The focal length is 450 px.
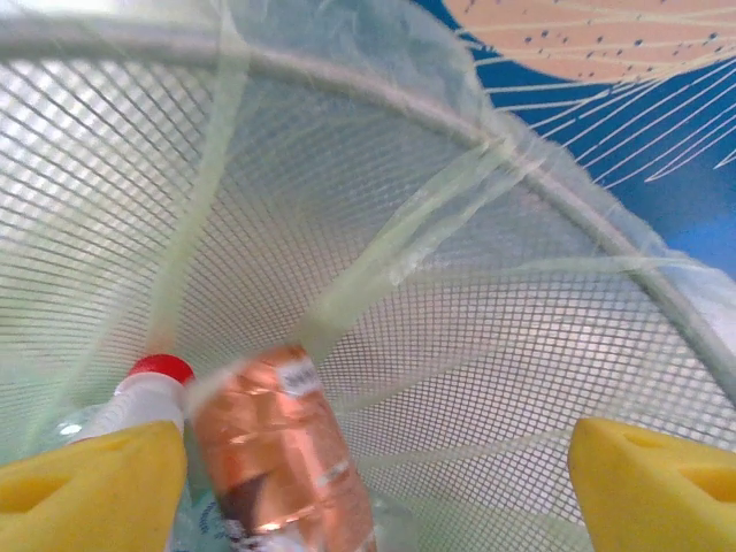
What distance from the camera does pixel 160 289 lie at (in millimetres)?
153

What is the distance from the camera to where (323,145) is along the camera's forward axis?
0.390 ft

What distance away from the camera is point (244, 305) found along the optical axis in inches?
7.15

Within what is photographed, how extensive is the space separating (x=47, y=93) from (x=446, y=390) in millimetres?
170

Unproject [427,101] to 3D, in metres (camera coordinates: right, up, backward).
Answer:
(0.015, 0.045, -0.116)

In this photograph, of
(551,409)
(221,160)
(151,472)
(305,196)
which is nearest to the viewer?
(151,472)

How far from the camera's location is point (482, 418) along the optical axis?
0.188 metres

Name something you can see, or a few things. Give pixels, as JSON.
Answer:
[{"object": "blurred orange-brown bottle", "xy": [283, 454]}, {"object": "red-capped bottle", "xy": [151, 392]}]

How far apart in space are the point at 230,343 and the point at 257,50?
144 mm

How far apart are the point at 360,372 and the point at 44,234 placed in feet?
0.483

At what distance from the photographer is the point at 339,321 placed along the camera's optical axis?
192mm

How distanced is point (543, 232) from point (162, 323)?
141mm

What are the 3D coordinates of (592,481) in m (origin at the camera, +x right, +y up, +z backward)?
(0.042, -0.039, -0.085)

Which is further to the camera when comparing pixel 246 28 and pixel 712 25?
pixel 712 25

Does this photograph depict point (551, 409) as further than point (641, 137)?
No

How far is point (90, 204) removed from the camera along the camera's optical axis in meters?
0.104

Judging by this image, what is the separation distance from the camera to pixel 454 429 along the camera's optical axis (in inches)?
7.97

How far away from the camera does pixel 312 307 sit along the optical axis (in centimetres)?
18.6
